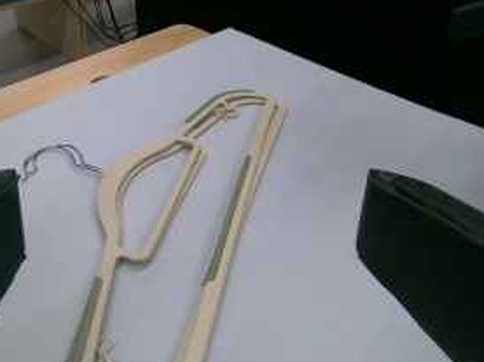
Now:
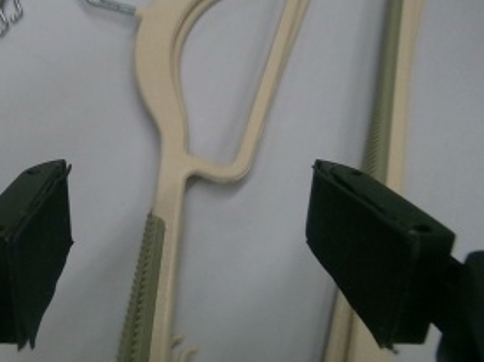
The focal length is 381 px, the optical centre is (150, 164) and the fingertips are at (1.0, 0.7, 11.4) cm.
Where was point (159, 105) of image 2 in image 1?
[107, 221]
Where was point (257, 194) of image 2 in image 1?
[157, 270]
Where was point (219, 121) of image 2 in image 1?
[140, 230]
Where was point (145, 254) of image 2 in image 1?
[90, 295]
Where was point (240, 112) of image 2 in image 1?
[152, 226]
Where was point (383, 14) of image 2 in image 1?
[238, 176]
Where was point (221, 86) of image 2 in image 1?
[143, 212]
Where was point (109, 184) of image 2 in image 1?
[75, 262]
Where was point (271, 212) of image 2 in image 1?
[162, 278]
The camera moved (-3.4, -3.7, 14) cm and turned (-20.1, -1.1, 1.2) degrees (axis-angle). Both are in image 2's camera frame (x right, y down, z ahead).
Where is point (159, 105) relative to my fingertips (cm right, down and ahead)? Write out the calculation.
Match in image 1: (107, 221)
Lens distortion: small
Without the rotation = (107, 221) rotated by (20.1, 1.1, -1.2) degrees = (114, 87)
Shift in x = 114 - 159 = -45 px
Pixels from centre = 114 - 150 = -36 px
Depth = (focal length * move right - pixels from centre * move ahead) / shift = (381 * (-3.4) - (-36) * 14) / (-45) = (-1295.4 - (-504)) / (-45) = -791.4 / (-45) = 17.6 cm
Right of the camera = (x - centre x) * depth / focal length = (159 - 150) * 17.6 / 381 = 0.4 cm
Down from the camera = (y - centre y) * depth / focal length = (105 - 164) * 17.6 / 381 = -2.7 cm
Offset = (right, down, depth) - fingertips = (0.4, -2.7, 17.6) - (1.0, 0.7, 11.4) = (-0.6, -3.4, 6.2) cm
Between the fingers? no
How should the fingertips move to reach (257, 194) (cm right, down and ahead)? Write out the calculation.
Match in image 1: (157, 270)
Lens distortion: small
Without the rotation = (157, 270) rotated by (20.1, 1.1, -1.2) degrees = (165, 133)
Shift in x = 165 - 257 = -92 px
Pixels from centre = 165 - 150 = 15 px
Depth = (focal length * move right - pixels from centre * move ahead) / shift = (381 * (-3.4) - 15 * 14) / (-92) = (-1295.4 - 210) / (-92) = -1505.4 / (-92) = 16.4 cm
Right of the camera = (x - centre x) * depth / focal length = (257 - 150) * 16.4 / 381 = 4.6 cm
Down from the camera = (y - centre y) * depth / focal length = (194 - 164) * 16.4 / 381 = 1.3 cm
Offset = (right, down, depth) - fingertips = (4.6, 1.3, 16.4) - (1.0, 0.7, 11.4) = (3.6, 0.6, 5.0) cm
Between the fingers? no
